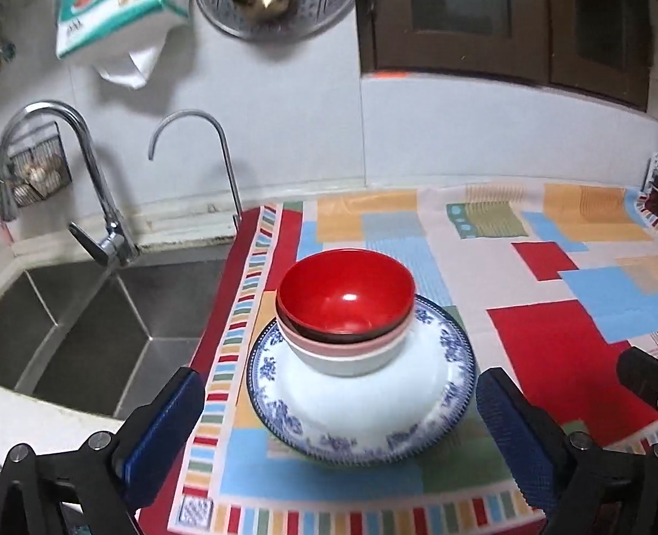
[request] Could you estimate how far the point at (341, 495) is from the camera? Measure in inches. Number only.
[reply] 8.8
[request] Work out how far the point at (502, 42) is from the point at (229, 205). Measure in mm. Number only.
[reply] 618
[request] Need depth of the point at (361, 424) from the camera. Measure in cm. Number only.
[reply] 26.3
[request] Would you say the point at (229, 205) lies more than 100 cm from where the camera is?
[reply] No.
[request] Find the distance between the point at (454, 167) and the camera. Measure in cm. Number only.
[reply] 58.9
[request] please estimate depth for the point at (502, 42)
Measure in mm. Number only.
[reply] 461
